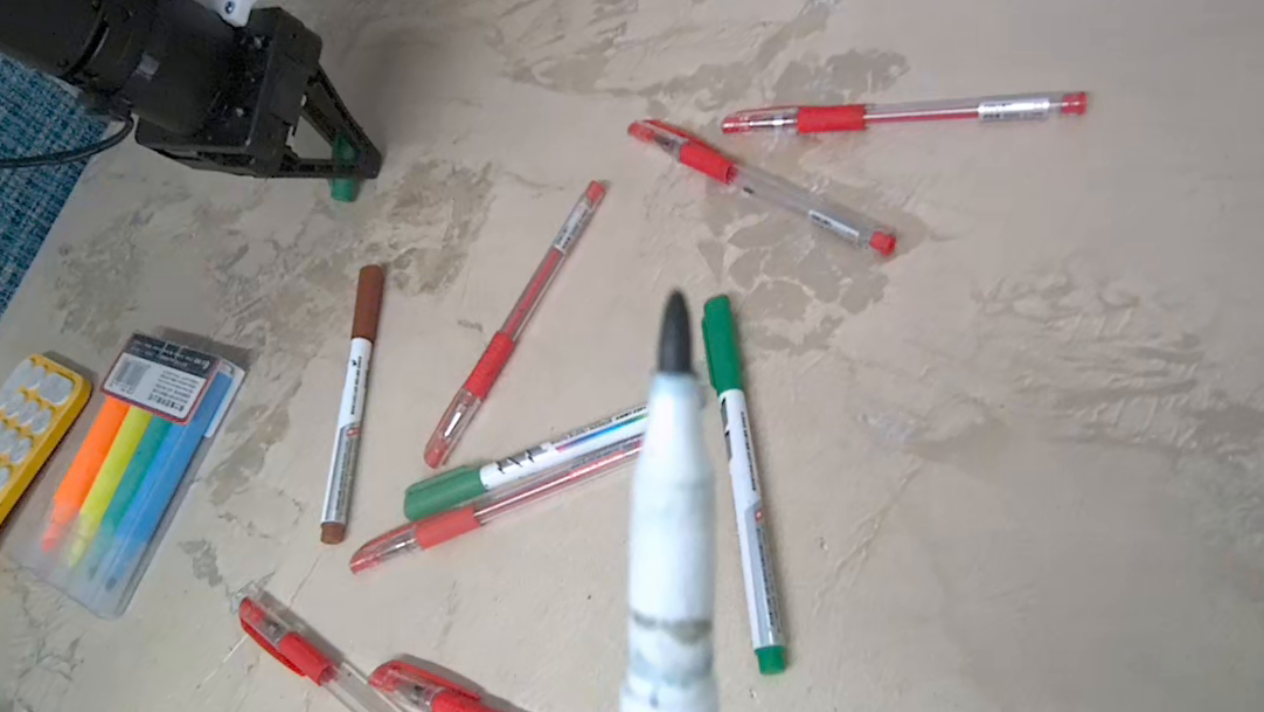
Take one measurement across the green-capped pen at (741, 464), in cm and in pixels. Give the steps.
Actual size ~ 14.3 cm
Edge pixels: (714, 297), (775, 674)
Apparent size = sqrt((775 - 714)**2 + (674 - 297)**2) = 382 px
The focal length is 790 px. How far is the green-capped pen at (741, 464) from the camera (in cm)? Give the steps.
Depth = focal length * actual size / apparent size = 790 * 14.3 / 382 = 29.6 cm
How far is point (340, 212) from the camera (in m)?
0.47
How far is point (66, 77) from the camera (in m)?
0.34
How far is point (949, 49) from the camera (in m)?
0.35
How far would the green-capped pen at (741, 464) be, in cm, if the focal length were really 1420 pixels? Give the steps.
Depth = focal length * actual size / apparent size = 1420 * 14.3 / 382 = 53.2 cm
